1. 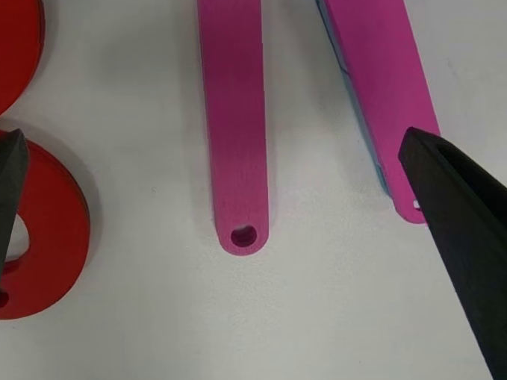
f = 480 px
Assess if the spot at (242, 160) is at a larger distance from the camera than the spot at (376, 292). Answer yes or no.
No.

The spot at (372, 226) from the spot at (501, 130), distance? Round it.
approx 5 cm

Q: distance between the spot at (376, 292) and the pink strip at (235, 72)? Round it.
It's about 11 cm.

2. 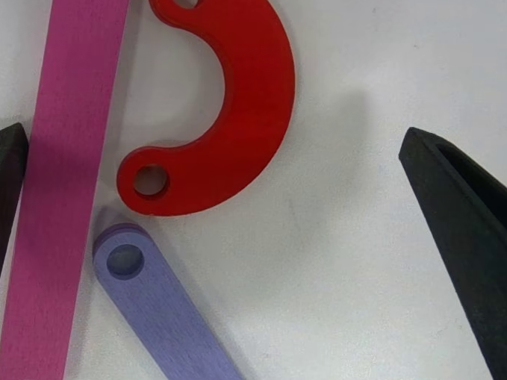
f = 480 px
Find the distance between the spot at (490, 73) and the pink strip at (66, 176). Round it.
Just about 14 cm.

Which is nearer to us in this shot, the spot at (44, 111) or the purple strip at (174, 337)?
I'd say the spot at (44, 111).

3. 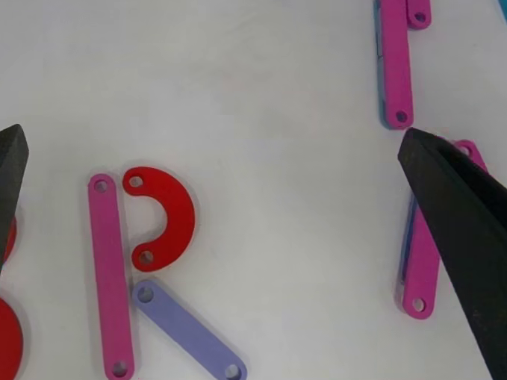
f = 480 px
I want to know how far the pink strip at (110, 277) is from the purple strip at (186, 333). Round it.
Roughly 6 cm in a straight line.

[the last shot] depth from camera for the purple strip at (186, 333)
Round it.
About 30 cm.

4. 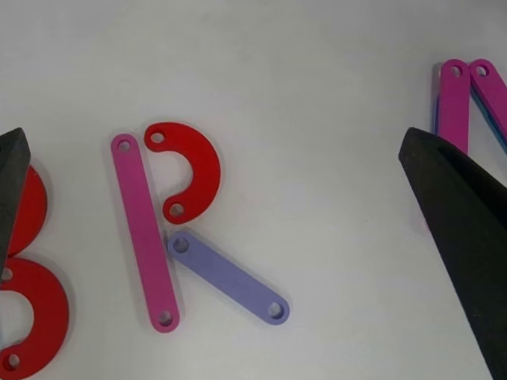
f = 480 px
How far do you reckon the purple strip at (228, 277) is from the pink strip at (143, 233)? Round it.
approx 6 cm

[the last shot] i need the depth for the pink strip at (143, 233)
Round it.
30 cm from the camera.

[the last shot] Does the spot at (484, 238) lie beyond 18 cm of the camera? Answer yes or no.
No.

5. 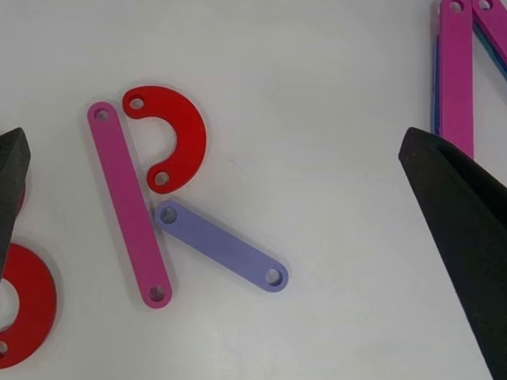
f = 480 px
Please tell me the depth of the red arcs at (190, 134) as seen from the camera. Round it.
About 30 cm from the camera.

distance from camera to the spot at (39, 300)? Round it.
About 26 cm from the camera.

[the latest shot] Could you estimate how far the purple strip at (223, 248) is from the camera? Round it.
I'd say 29 cm.

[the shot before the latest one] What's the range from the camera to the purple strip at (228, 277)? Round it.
The camera is 31 cm from the purple strip at (228, 277).

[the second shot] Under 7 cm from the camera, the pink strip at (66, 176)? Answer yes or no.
No.

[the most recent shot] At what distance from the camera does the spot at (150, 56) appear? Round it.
Looks like 31 cm.

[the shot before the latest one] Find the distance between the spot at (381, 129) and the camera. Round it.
The camera is 36 cm from the spot at (381, 129).

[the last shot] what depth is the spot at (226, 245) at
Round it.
It's 29 cm away.

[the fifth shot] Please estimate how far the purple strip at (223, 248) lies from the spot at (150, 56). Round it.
Somewhere around 13 cm.

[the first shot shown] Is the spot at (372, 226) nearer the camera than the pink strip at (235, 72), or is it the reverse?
Looks like the pink strip at (235, 72).

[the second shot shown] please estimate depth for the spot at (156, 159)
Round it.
Estimated at 13 cm.

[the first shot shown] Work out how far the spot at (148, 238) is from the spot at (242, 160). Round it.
Looks like 5 cm.

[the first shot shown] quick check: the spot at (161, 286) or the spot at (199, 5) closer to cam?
The spot at (199, 5) is closer.

